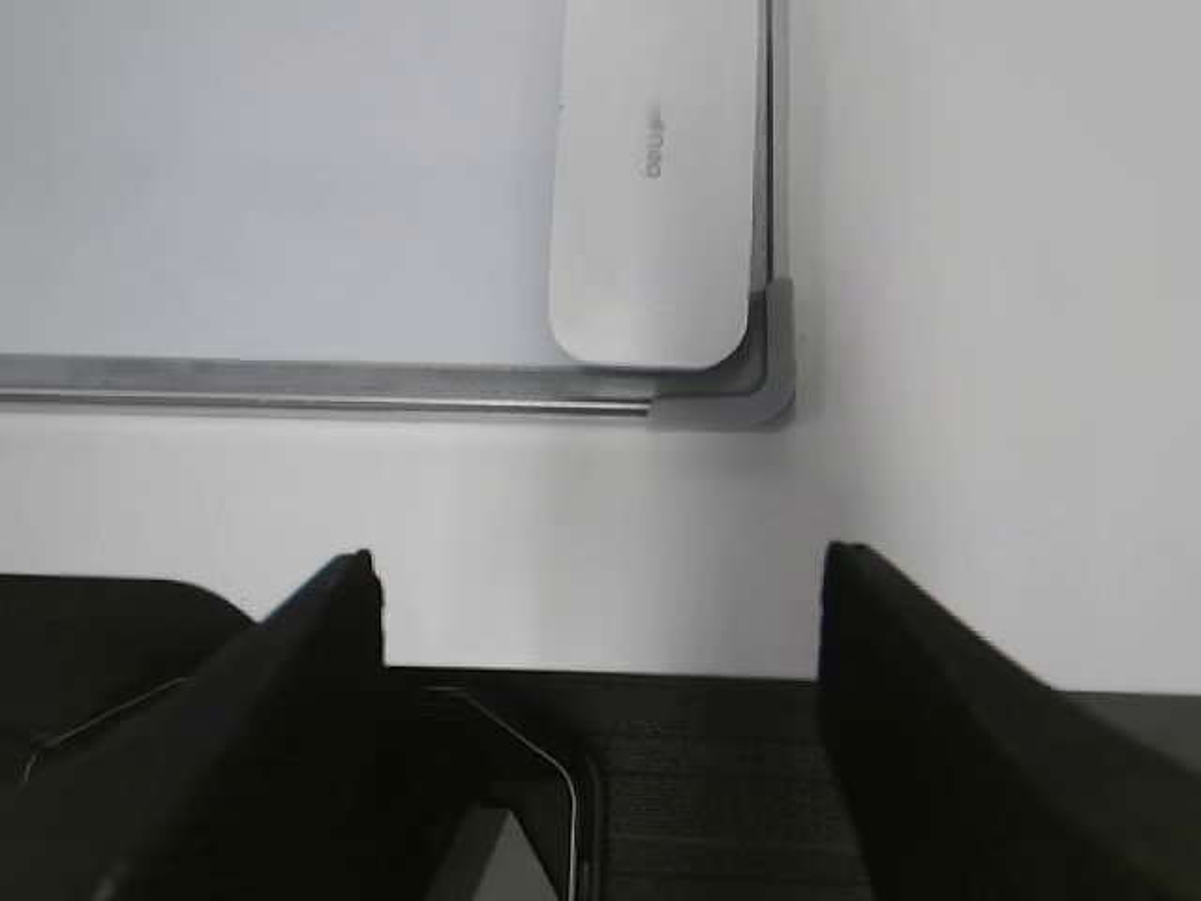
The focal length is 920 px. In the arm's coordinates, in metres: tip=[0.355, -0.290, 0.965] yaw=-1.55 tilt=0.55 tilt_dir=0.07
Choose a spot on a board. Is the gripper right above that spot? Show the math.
Board: at (284, 169)
Spot straight below the gripper: (605, 563)
Gap right in the picture ≈ -0.111 m
Gap up in the picture ≈ 0.136 m
Picture right, in the arm's axes = (cos(yaw), sin(yaw)) = (cos(-1.55), sin(-1.55)) = (0.021, -1.000)
Picture up, in the arm's axes = (-sin(yaw), cos(yaw)) = (1.000, 0.021)
Move = gap right × picture right + gap up × picture up = -0.111 × (0.021, -1.000) + 0.136 × (1.000, 0.021) = (0.134, 0.114) m
New position = tip + move = (0.355, -0.290) + (0.134, 0.114) = (0.489, -0.176) m
Length of the move = √(0.134² + 0.114²) = 0.176 m
Lined up (within 0.02 m)? 0.176 ≥ 0.02, so no
